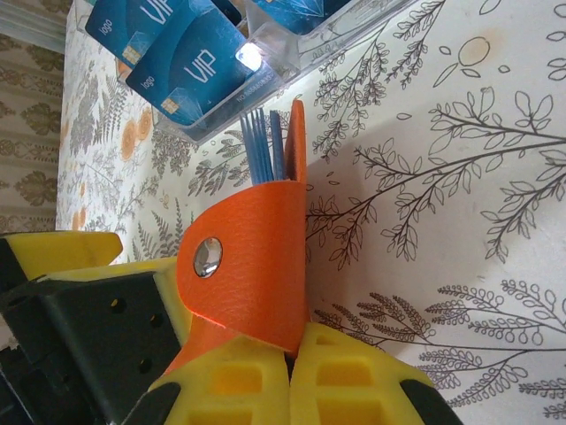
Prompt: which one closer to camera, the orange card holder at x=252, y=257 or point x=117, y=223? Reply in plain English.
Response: Checking the orange card holder at x=252, y=257 against point x=117, y=223, the one with less depth is the orange card holder at x=252, y=257.

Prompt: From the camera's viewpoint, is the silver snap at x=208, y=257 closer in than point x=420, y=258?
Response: Yep

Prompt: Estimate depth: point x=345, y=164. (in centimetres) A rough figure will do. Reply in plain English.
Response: The depth of point x=345, y=164 is 14 cm.

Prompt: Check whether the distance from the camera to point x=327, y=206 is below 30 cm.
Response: Yep

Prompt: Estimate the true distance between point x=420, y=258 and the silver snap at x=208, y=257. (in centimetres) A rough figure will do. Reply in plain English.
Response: The real-world distance between point x=420, y=258 and the silver snap at x=208, y=257 is approximately 7 cm.

